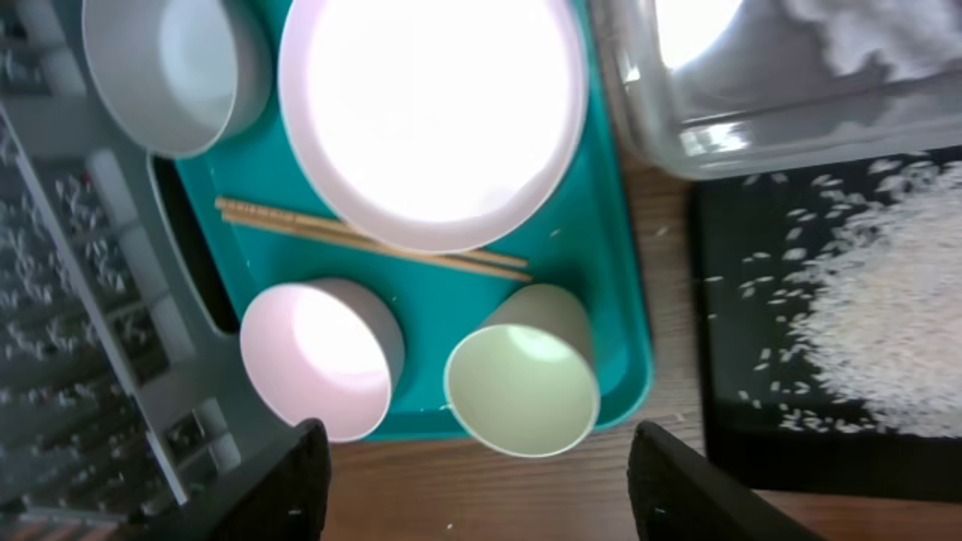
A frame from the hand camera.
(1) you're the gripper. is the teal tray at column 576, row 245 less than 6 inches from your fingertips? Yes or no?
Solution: no
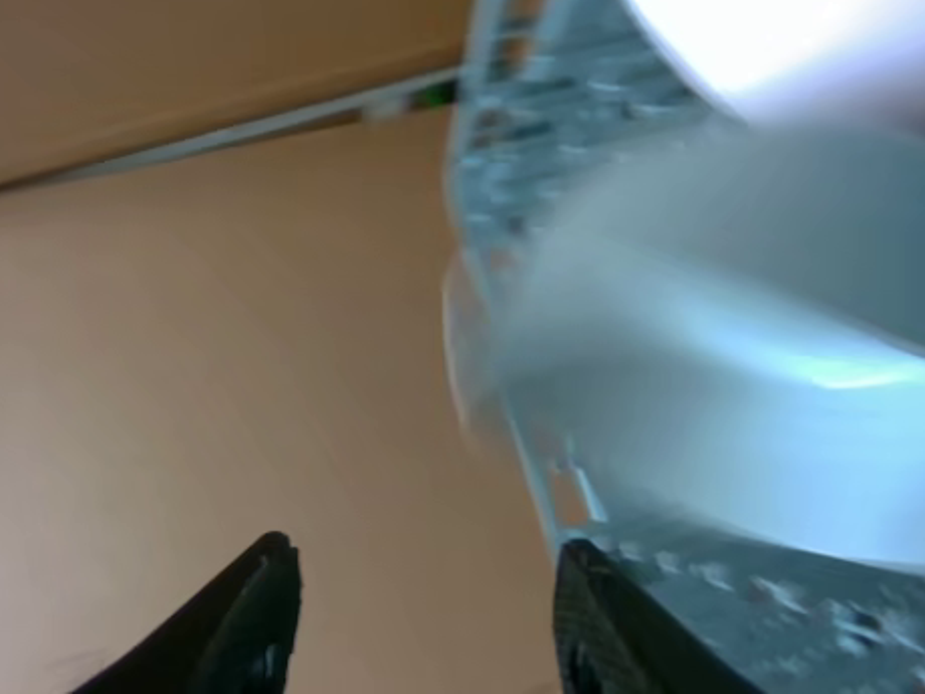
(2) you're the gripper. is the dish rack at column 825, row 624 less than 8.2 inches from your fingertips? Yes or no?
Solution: no
